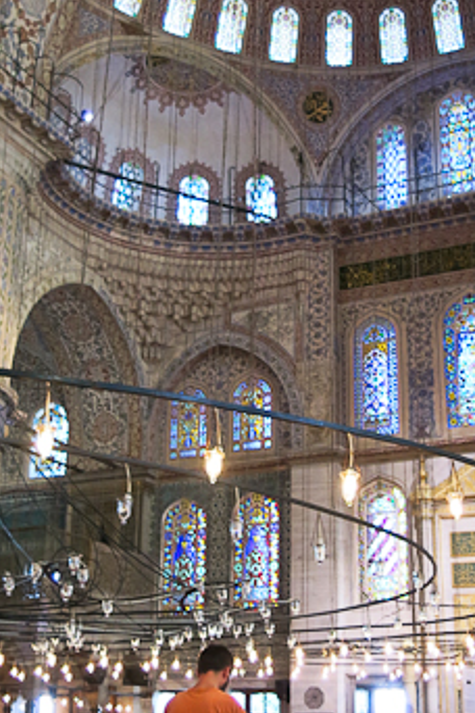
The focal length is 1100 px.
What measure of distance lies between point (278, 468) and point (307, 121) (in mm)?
6340

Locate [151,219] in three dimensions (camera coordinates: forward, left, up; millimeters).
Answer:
(19316, 1512, 2387)

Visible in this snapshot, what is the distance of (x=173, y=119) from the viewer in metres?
20.1

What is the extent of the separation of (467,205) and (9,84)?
24.6 ft

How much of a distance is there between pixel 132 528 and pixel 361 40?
31.6 ft

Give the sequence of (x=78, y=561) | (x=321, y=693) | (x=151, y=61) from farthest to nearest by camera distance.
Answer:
(x=151, y=61) > (x=321, y=693) > (x=78, y=561)

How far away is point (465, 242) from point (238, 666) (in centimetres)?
786

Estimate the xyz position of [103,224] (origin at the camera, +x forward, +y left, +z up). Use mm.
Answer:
(18871, 2296, 2260)

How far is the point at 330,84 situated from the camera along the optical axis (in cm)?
1996

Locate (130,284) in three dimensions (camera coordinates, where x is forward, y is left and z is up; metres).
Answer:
(19.35, 1.88, 1.26)

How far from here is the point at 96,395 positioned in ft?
63.2

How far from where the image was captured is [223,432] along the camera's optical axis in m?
18.7

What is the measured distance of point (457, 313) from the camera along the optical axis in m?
18.2

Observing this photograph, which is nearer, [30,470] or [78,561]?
[78,561]

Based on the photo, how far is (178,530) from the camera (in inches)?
747

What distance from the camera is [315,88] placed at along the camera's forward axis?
20.0m

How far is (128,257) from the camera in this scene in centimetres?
1936

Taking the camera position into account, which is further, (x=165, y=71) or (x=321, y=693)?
(x=165, y=71)

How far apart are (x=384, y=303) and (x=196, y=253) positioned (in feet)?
11.6

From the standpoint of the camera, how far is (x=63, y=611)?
1285 centimetres

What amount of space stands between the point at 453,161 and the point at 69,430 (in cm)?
816

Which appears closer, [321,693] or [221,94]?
[321,693]

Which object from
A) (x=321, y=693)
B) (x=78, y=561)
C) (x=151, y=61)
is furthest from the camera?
(x=151, y=61)
